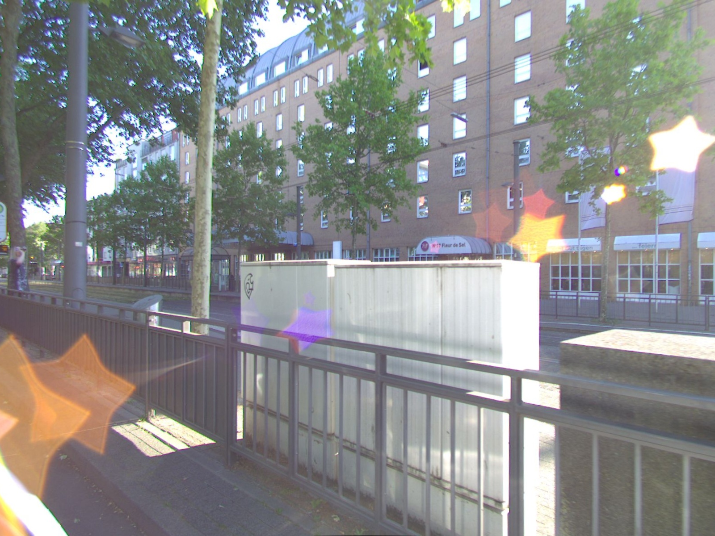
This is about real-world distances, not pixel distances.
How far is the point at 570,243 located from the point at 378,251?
16.2 metres

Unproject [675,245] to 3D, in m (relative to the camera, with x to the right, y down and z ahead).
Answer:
(16.71, -1.13, 23.02)

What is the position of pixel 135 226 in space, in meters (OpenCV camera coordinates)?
(-19.63, -3.60, 39.88)

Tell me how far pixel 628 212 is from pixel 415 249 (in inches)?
610

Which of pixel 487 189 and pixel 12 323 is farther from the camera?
pixel 487 189

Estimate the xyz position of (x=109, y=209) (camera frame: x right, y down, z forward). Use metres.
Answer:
(-25.58, -5.84, 46.59)

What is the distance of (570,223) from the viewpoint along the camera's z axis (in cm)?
2716

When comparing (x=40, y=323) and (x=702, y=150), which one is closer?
(x=40, y=323)

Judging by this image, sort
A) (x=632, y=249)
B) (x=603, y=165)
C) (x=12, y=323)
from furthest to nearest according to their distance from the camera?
(x=632, y=249), (x=603, y=165), (x=12, y=323)

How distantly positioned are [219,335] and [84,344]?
16.2 ft

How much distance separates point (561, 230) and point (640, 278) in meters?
7.96

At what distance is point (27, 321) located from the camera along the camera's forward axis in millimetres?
7705

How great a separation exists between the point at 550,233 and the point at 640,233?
496 cm

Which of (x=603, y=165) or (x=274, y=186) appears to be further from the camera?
(x=274, y=186)

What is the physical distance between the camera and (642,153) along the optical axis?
507 inches

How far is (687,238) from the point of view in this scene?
75.4 feet

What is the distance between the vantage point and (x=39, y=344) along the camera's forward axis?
713cm

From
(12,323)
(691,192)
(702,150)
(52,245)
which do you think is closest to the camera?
(12,323)

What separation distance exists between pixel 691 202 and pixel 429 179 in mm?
18471

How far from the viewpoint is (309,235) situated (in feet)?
148

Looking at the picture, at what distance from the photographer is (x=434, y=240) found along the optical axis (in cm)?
3093

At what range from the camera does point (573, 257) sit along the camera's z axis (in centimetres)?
2735

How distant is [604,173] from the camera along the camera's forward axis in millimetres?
14109
